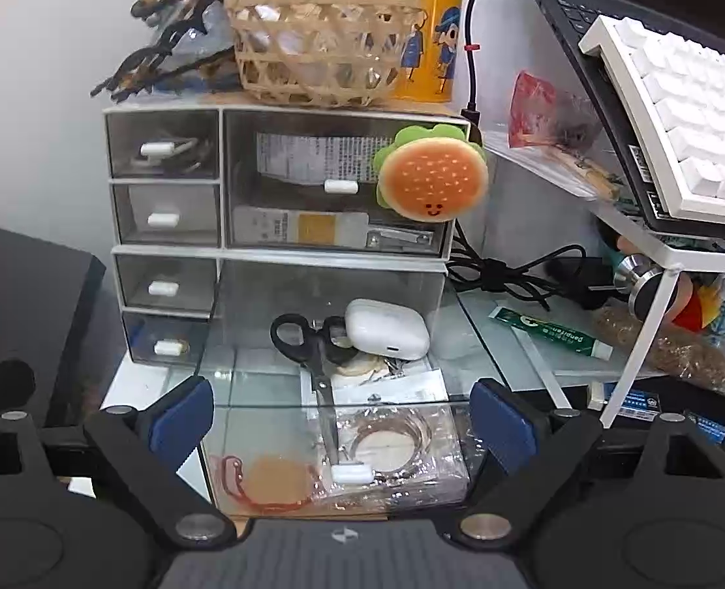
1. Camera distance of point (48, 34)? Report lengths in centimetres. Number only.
33.7
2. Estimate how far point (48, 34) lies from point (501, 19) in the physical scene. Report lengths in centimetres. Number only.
42.6
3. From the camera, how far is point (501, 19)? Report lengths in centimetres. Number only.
37.6
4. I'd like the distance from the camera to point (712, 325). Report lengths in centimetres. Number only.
39.6
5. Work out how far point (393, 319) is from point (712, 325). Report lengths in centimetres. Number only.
34.2
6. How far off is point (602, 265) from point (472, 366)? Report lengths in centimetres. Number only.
23.7
